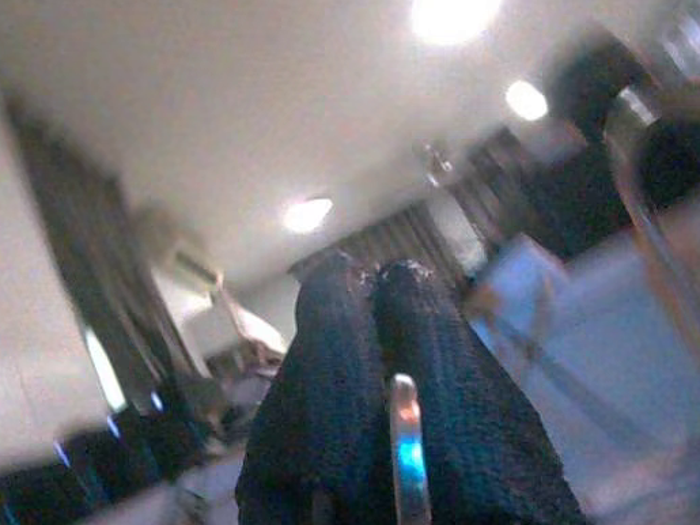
Nearer to camera: the surface at [454, 423], or the surface at [515, 354]? Reply in plain English.

The surface at [454, 423] is nearer.

Which object lies further away from the lens, the surface at [526, 342] or the surface at [322, 321]? Reply in plain English.

The surface at [526, 342], it's more distant.

Judging by depth only, is the surface at [184, 506] nearer to the viewer than the surface at [446, 391]? (Y/N)

N

How far away from the viewer does the surface at [385, 467] sit? [cm] Reply in plain English.

Roughly 6.2 cm from the viewpoint.

